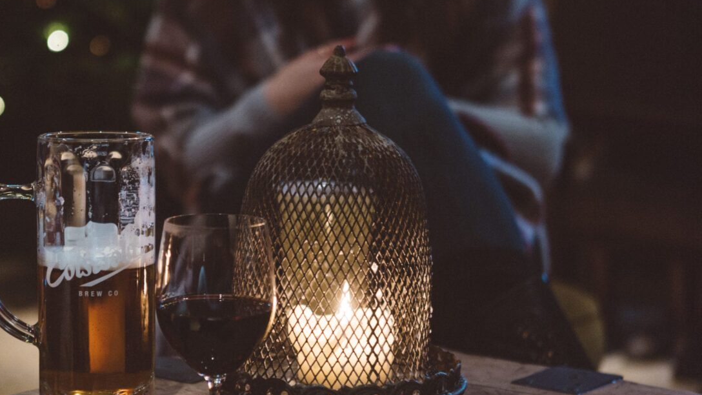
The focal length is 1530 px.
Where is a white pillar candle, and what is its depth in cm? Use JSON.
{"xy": [342, 344], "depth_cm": 105.0}
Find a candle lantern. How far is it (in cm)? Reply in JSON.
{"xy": [342, 277], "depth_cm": 105.4}
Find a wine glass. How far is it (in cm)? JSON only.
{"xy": [214, 313], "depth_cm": 97.4}
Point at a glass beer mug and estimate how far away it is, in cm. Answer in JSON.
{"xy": [86, 273], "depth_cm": 101.7}
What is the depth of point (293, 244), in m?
1.065
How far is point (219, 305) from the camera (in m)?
0.979
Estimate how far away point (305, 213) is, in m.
1.061
